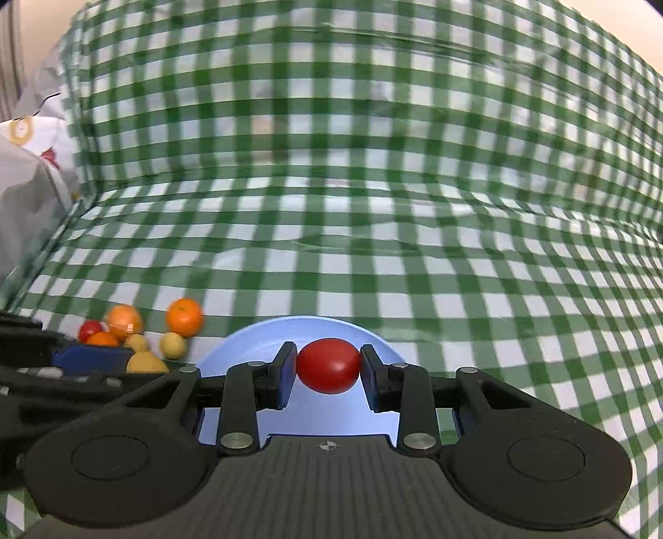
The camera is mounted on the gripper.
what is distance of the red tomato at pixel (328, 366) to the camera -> 5.2 inches
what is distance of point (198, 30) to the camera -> 13.2 inches
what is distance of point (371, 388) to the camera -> 4.1 inches
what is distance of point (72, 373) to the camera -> 4.2 inches
